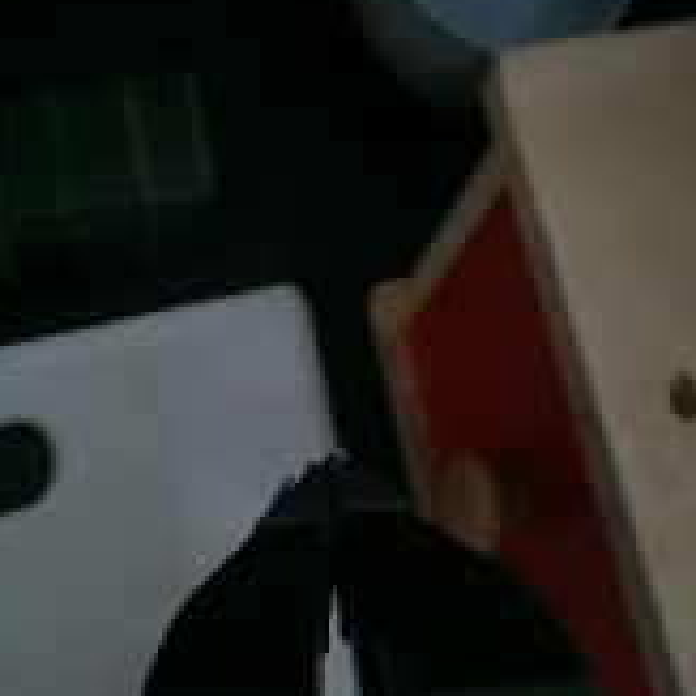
Out of the wooden box at [668, 339] and the point at [523, 621], which one is the farther away?
wooden box at [668, 339]
Hey, which is nearer the camera, the point at [369, 236] or the white cutting board at [49, 510]?
white cutting board at [49, 510]
